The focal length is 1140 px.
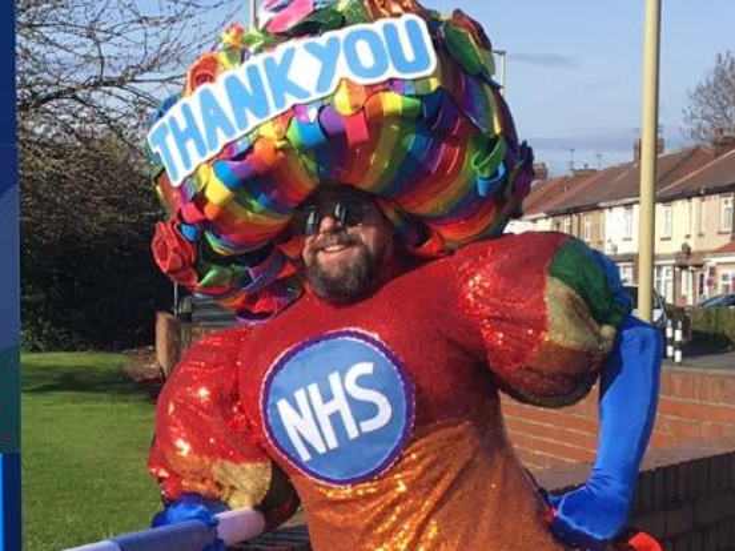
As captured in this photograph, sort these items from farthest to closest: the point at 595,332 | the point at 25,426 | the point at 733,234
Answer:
the point at 733,234 > the point at 25,426 > the point at 595,332

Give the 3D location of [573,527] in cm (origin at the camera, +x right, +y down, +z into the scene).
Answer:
(35, 43, 196)

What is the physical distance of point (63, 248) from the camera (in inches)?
782

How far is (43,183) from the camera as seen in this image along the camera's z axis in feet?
35.6

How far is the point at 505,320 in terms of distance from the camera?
198 cm

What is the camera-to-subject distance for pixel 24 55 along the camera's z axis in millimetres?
10582

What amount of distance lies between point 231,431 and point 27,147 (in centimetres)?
913

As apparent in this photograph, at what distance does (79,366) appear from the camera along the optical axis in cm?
1607

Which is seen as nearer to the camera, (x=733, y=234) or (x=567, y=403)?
(x=567, y=403)

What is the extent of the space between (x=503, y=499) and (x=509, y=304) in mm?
345

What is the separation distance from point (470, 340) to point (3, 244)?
89cm

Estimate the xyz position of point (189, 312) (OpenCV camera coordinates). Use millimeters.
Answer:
(-2426, 500, 15692)

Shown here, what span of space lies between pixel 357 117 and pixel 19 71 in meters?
9.27

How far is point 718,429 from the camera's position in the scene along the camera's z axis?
5343mm

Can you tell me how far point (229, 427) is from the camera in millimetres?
2104

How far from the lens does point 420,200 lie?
6.65 ft

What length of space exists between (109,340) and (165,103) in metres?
19.3

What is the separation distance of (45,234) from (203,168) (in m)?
12.2

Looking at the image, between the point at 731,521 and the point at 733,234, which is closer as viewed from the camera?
the point at 731,521

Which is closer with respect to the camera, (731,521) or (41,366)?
(731,521)

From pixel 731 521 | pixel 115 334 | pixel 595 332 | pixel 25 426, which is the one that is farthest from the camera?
pixel 115 334

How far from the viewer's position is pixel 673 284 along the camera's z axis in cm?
4353

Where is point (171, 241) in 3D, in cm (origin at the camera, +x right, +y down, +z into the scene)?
(-37, -6, 215)
